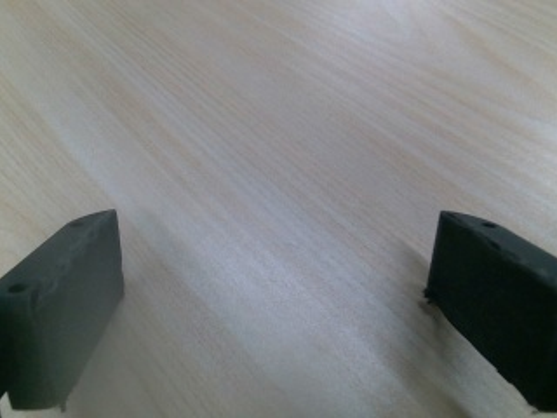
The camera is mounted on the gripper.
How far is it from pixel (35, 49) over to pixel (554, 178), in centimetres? 19.3 centimetres
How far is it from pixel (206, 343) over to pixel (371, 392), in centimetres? 4.3 centimetres
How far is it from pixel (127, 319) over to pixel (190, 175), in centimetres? 4.8 centimetres
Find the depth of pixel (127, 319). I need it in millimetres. 95 millimetres
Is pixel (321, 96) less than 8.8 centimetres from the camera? no
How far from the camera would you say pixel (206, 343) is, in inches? 3.7 inches
